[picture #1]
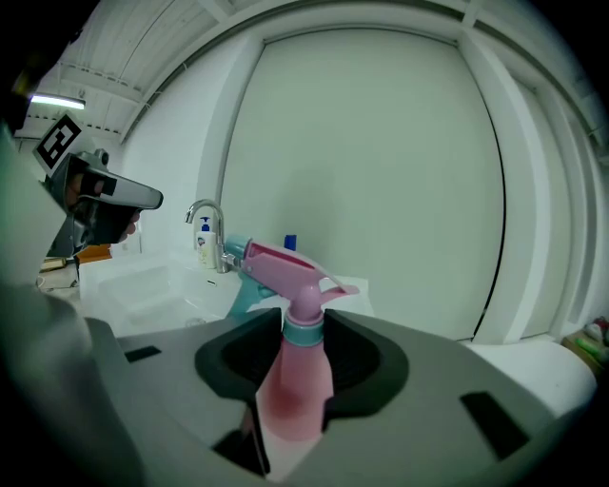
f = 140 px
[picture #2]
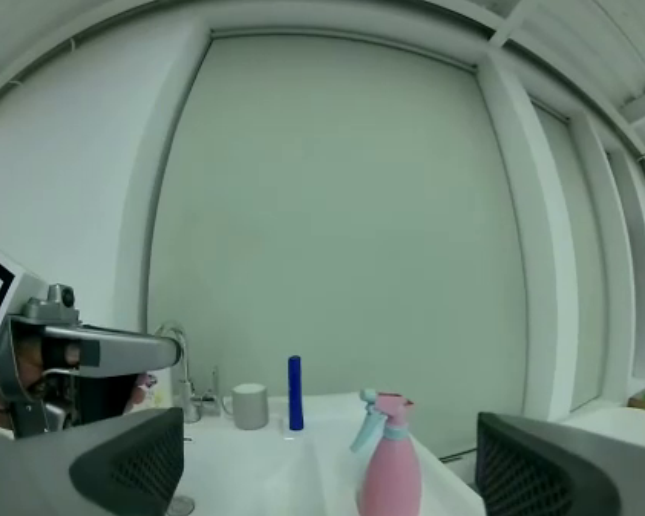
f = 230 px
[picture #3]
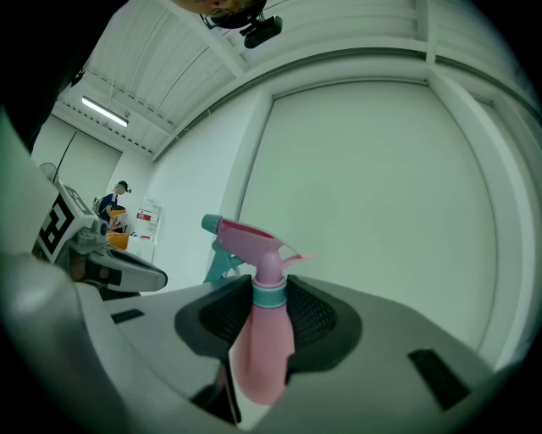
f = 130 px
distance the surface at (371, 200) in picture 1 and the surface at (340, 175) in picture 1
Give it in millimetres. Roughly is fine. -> 160mm
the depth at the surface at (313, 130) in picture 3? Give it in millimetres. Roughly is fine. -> 728mm
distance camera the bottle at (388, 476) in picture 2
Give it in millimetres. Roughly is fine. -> 189mm
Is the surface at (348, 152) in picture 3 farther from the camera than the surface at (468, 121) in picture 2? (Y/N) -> N
